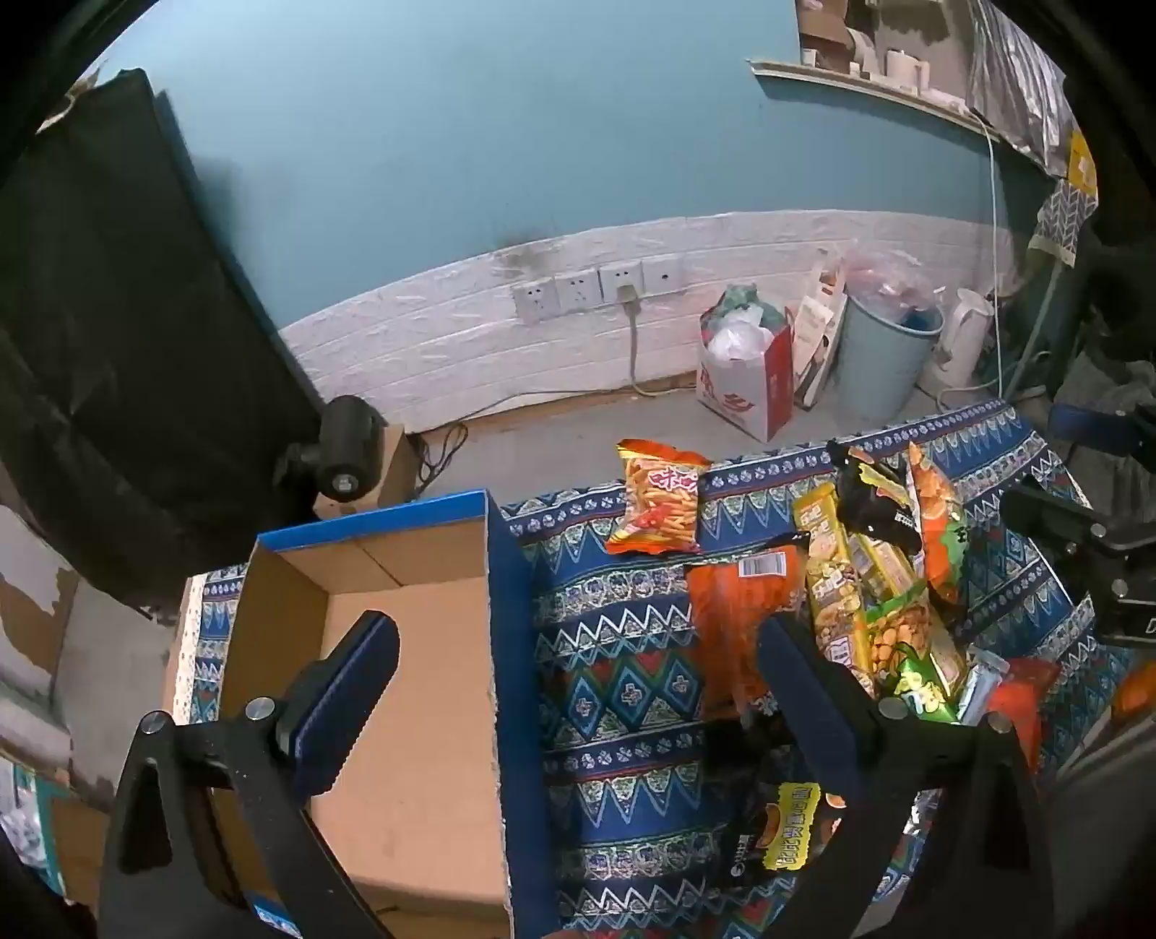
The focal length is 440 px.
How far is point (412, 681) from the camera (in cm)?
33.2
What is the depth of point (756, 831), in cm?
19.8
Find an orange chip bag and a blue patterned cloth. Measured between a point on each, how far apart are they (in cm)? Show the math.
Orange chip bag: at (660, 519), depth ~ 32.3 cm
Blue patterned cloth: at (636, 816), depth ~ 23.1 cm
Gap in the image plane ~ 19.4 cm
Depth gap = 32.3 - 23.1 = 9.2 cm
Distance = sqrt(gap in the image plane**2 + depth gap**2) = sqrt(19.4**2 + 9.2**2) = 21.5 cm
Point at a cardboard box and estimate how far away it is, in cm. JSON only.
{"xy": [435, 807], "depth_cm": 26.2}
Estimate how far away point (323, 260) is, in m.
0.666
